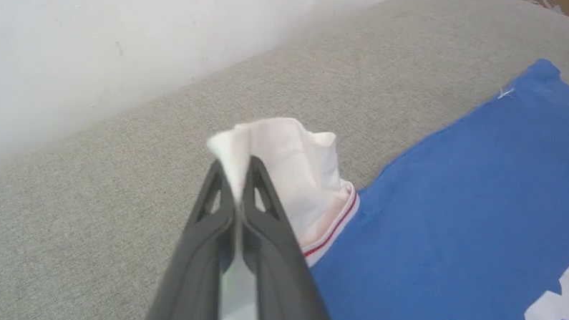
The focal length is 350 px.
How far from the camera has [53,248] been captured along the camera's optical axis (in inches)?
8.96

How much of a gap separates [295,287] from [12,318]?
22.0 centimetres

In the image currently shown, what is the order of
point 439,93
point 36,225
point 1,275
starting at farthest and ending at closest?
point 439,93 → point 36,225 → point 1,275

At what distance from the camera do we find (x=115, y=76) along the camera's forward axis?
1.462 ft

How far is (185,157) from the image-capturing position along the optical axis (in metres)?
0.288

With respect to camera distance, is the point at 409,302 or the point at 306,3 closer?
the point at 409,302

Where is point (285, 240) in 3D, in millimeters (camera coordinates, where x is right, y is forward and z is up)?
(0, 78, -18)

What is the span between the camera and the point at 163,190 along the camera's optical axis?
26.3 cm

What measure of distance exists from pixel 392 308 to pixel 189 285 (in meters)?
0.179

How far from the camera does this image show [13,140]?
41.1 cm

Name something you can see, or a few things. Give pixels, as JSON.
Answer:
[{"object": "white cloth", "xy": [289, 160]}]

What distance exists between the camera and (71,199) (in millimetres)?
256

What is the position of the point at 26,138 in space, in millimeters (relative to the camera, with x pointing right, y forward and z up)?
(-336, 421, 27)

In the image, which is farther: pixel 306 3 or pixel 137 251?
pixel 306 3

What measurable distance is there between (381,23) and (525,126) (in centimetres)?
23.0

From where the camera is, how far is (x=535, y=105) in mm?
349

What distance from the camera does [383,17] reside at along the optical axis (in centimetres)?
48.5

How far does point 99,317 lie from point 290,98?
0.796 feet
